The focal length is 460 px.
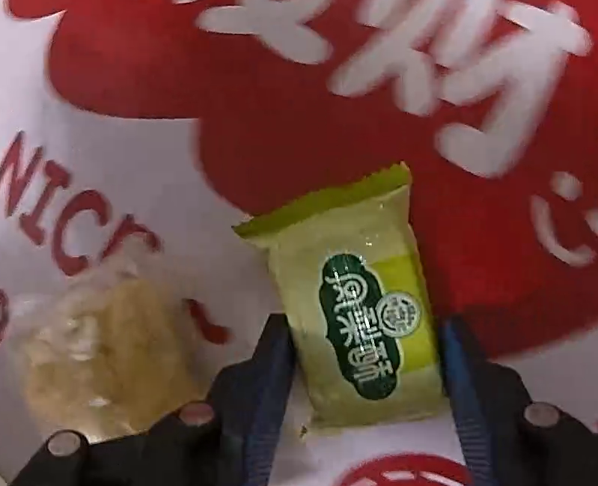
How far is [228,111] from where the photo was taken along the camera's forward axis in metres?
0.146

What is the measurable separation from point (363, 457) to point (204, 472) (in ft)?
0.240

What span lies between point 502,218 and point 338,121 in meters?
0.058

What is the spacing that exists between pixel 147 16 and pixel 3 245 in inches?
4.34

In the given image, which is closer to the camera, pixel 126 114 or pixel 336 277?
pixel 336 277

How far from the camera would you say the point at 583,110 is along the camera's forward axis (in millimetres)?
122

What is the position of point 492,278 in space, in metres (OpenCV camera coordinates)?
(0.056, 0.011, 0.125)

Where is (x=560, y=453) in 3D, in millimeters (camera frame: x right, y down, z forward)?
(40, 35, 59)

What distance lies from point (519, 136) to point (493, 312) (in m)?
0.055

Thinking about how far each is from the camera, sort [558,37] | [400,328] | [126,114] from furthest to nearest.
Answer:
[126,114] → [558,37] → [400,328]

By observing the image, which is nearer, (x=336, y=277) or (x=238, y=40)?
(x=336, y=277)

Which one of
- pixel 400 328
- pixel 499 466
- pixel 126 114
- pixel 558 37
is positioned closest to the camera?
pixel 499 466

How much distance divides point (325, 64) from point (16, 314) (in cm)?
15.3

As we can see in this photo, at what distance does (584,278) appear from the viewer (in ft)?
0.389

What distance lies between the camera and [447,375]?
0.099m

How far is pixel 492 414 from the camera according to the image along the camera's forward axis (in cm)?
7.3

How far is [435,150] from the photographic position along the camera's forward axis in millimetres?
131

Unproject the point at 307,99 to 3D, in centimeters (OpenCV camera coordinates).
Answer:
(0.2, -4.5, 14.0)

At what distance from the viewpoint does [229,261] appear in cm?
14.2

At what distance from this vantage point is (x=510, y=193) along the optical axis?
12.5 cm

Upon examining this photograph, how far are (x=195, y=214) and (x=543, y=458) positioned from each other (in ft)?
0.392

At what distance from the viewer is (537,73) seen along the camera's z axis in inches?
4.95

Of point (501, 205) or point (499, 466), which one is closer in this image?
point (499, 466)
